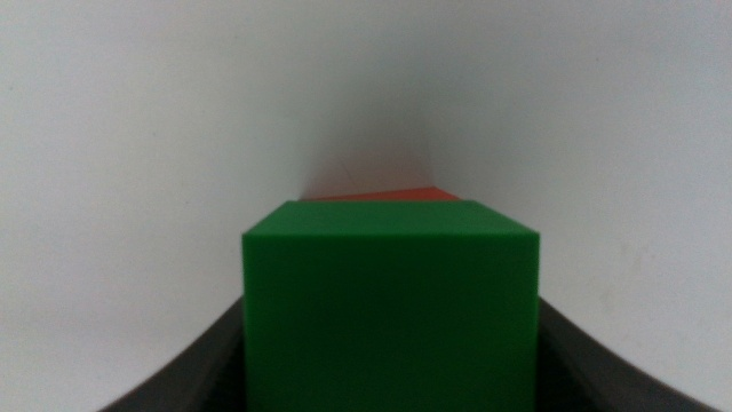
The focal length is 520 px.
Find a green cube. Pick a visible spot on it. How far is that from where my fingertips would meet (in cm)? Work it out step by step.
Where the fingertips would meet: pixel (390, 348), depth ≈ 11.9 cm
Green cube: pixel (389, 309), depth ≈ 9.4 cm
Forward = object depth − fingertip depth = 9.4 − 11.9 = -2.5 cm
Right of the fingertips ≈ -0.2 cm
Down from the fingertips ≈ -1.4 cm
Straight-line distance = √(forward² + right² + down²) = √((-2.5)² + (-0.2)² + (-1.4)²) = 2.9 cm
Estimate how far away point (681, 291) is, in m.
0.194
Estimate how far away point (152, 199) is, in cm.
17.5
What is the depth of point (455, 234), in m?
0.094
